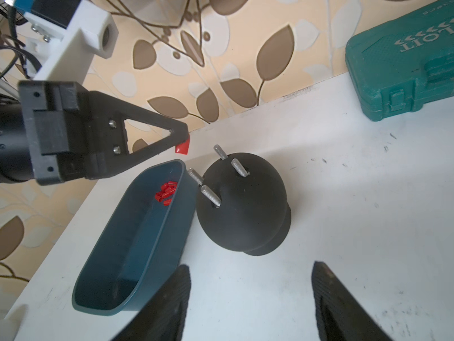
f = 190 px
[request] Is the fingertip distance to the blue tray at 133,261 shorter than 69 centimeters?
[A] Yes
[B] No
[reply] A
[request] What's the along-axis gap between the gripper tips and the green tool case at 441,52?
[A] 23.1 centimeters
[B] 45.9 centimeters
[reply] A
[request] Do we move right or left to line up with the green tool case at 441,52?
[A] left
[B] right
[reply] B
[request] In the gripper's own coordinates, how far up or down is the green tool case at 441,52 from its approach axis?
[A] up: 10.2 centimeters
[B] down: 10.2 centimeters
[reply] A
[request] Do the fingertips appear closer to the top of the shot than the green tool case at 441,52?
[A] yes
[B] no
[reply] B
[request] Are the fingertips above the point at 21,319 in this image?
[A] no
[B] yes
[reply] B
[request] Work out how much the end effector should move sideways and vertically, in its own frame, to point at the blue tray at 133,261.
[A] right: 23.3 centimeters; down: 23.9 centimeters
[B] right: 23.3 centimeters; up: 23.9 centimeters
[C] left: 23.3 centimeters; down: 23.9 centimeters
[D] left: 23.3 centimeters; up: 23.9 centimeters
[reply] C
